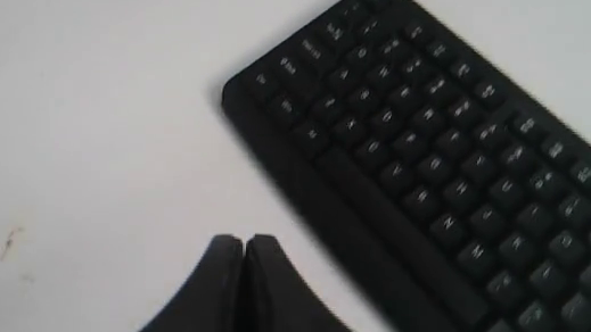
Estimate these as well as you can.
Query: Check the distance from my fingertips to the keyboard at (453, 196). Tell me briefly.
Result: The fingertips are 8.4 in from the keyboard at (453, 196).
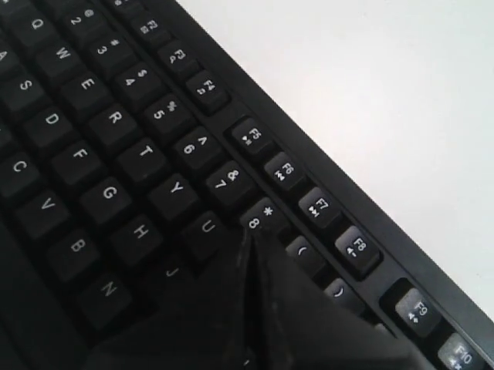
Query: Check the distance from my fingertips to the keyboard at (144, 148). Tell me briefly.
Result: The fingertips are 2.4 in from the keyboard.
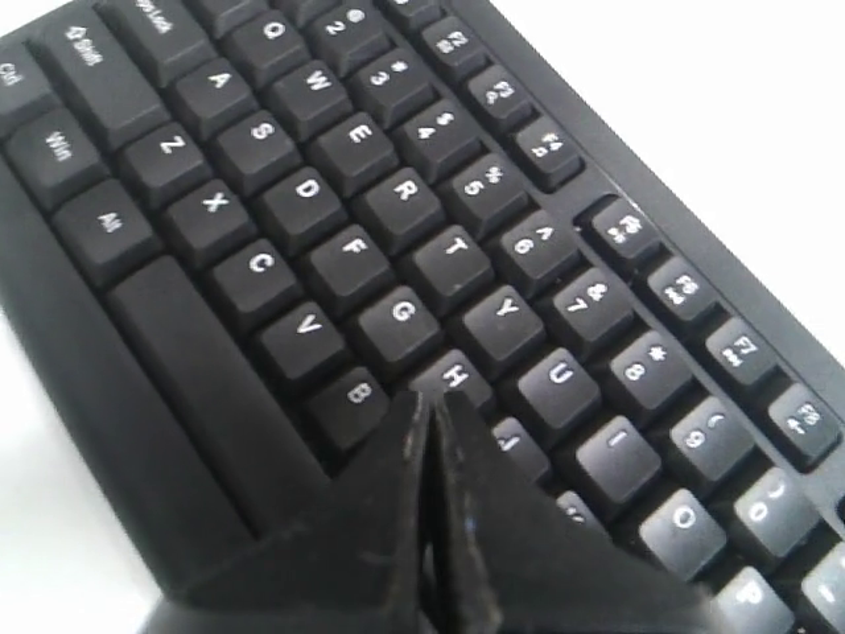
Query: Check the distance from my fingertips to the keyboard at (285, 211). Tell me briefly.
Result: The fingertips are 2.7 in from the keyboard.
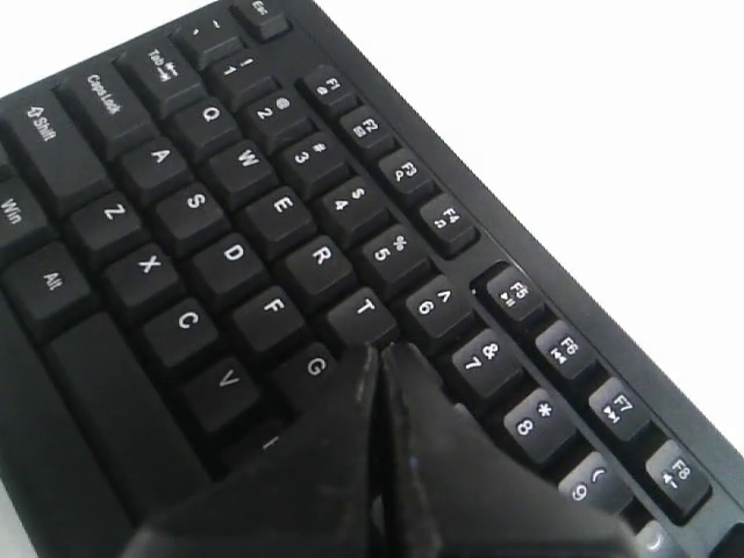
Query: Check the distance from my fingertips to the keyboard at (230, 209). Tell me briefly.
Result: The fingertips are 2.9 in from the keyboard.
